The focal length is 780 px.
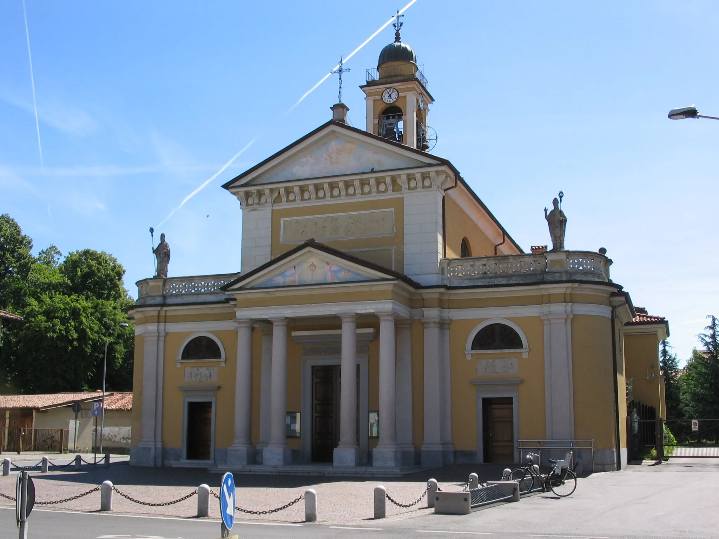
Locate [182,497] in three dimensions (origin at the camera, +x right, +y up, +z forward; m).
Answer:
(-4.27, -5.48, 18.83)

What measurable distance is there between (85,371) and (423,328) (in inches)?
1371

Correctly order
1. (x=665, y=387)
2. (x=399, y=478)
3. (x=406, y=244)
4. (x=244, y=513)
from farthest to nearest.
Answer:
(x=665, y=387) → (x=406, y=244) → (x=399, y=478) → (x=244, y=513)

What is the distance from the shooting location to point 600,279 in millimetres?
26156

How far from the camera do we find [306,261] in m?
26.4

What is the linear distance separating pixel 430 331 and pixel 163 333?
1098 centimetres

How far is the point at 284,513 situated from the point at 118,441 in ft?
98.9

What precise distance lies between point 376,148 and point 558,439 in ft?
39.6

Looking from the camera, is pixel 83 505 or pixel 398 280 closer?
pixel 83 505

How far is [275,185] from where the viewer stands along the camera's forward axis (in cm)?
2975

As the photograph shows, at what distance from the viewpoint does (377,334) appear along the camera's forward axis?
2780 cm

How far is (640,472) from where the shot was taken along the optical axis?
24.9 metres

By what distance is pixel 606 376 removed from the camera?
84.1 feet

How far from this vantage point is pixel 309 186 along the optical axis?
96.3 feet

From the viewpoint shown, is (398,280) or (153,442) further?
(153,442)

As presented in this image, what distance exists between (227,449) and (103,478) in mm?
4552

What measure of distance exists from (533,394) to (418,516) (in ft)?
37.8

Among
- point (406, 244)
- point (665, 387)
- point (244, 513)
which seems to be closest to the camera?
point (244, 513)

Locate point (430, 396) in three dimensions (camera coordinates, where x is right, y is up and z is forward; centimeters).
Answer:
(241, -432, 2662)

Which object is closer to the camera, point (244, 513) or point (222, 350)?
point (244, 513)

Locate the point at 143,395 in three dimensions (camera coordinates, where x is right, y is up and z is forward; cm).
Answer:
(-853, -496, 3084)

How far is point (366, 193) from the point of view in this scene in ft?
94.4

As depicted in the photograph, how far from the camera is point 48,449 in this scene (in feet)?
145
